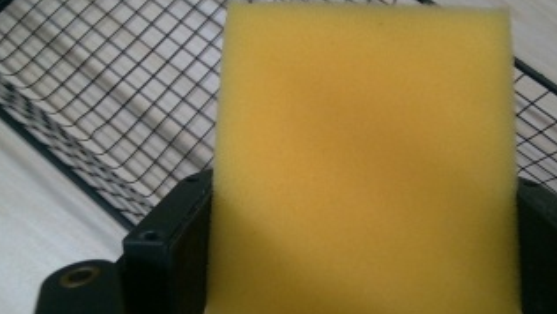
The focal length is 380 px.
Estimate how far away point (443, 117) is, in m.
0.084
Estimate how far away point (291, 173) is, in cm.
8.2
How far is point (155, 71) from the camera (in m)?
0.234
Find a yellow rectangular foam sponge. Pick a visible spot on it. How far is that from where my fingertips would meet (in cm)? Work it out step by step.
Where the fingertips would meet: pixel (346, 186), depth ≈ 11.2 cm
Yellow rectangular foam sponge: pixel (363, 191), depth ≈ 8.2 cm
Ahead = object depth - fingertip depth = 8.2 - 11.2 = -3.0 cm
Right of the fingertips ≈ 0.1 cm
Down from the fingertips ≈ -0.1 cm
Straight-line distance = √(ahead² + right² + down²) = √((-3.0)² + 0.1² + (-0.1)²) = 3.0 cm
